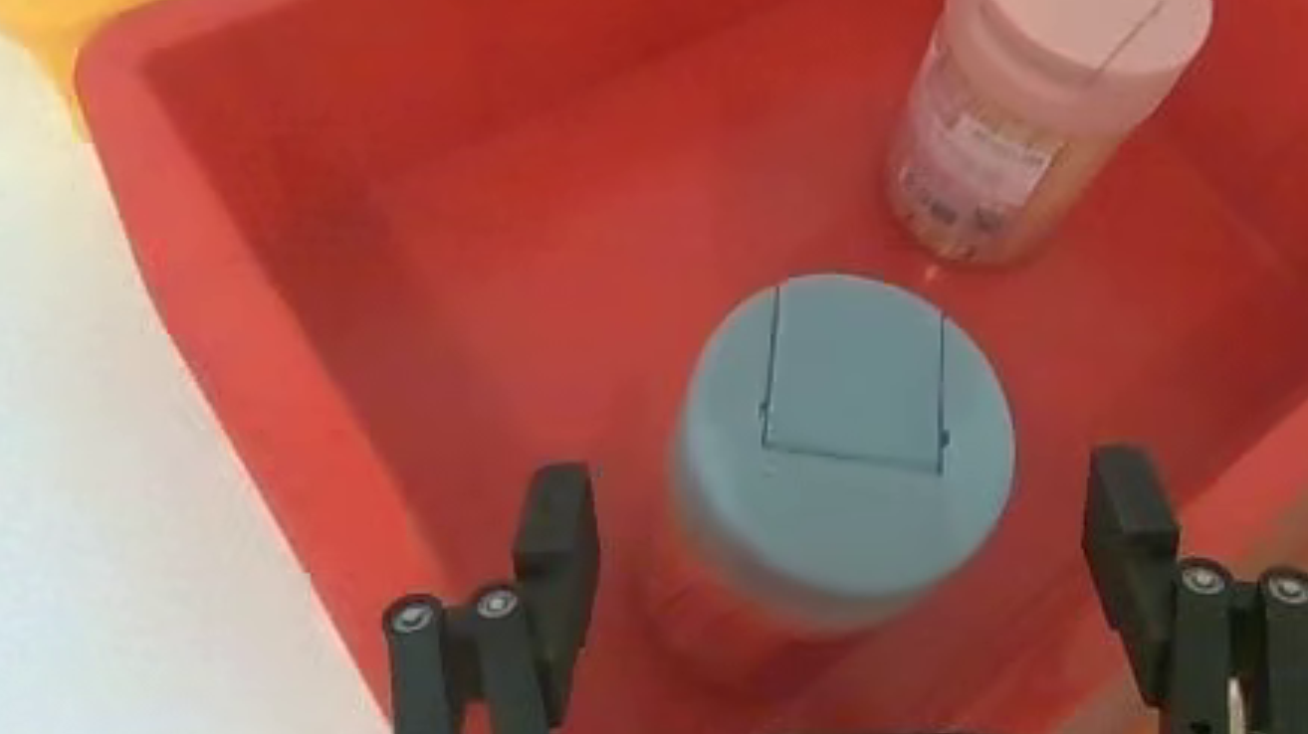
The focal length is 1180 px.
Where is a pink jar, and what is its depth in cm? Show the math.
Location: (1076, 16)
Endpoints: (935, 30), (1130, 127)
Size in pixels = √((1130 - 935)² + (127 - 30)²) = 218 px
True size ≈ 4.4 cm
Depth = focal length · true size / size in pixels = 1180 · 4.4 / 218 = 23.8 cm
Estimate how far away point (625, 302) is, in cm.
26.7
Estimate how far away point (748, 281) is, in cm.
27.5
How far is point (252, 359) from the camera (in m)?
0.17
